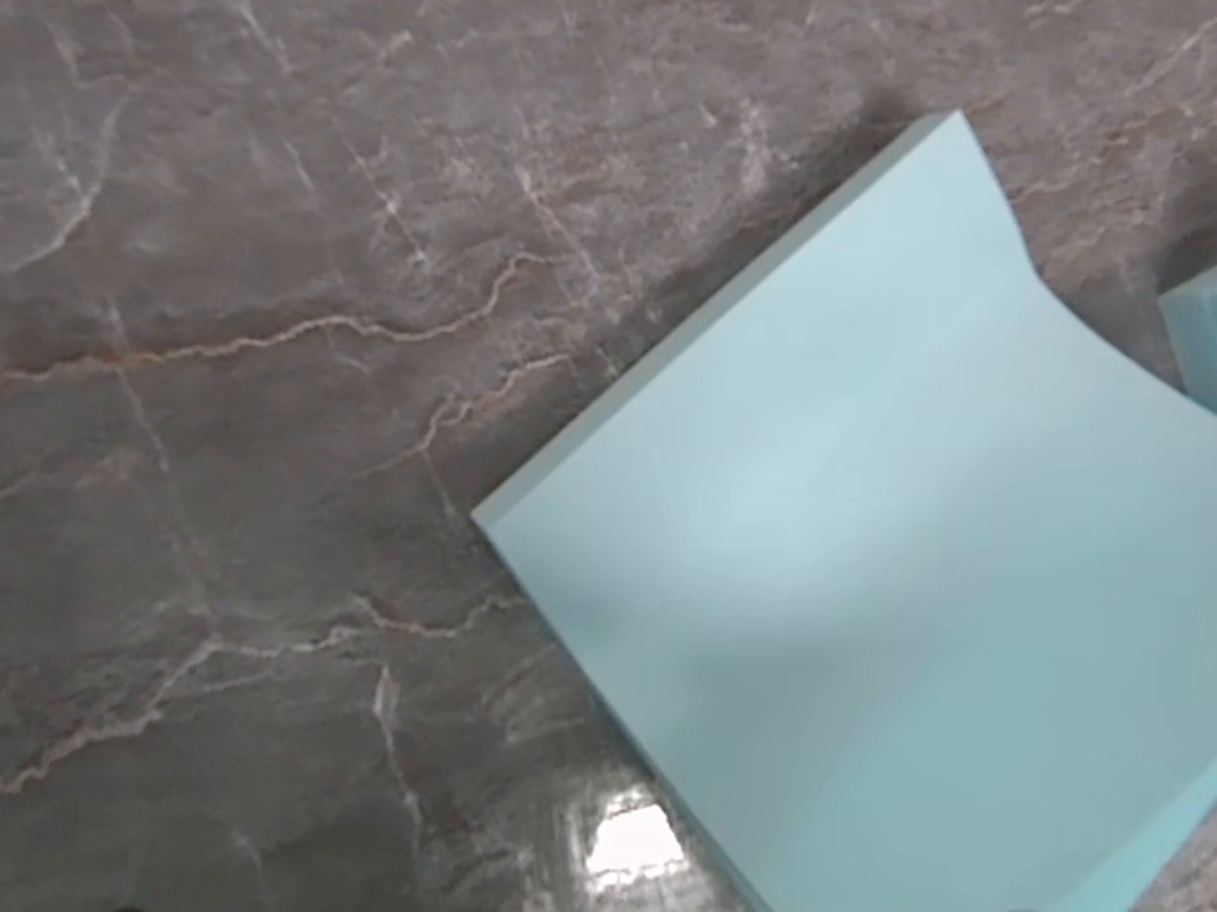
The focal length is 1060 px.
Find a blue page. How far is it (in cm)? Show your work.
Pixel: (950, 604)
Edge pixels: (702, 831), (1105, 343)
Size in the image = √((1105 - 702)² + (831 - 343)²) = 633 px
Real size ≈ 7.8 cm
Depth = focal length × real size / size in the image = 1060 × 7.8 / 633 = 13.1 cm
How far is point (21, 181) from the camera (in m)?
0.107
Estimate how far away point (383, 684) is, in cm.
11.8
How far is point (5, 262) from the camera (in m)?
0.106
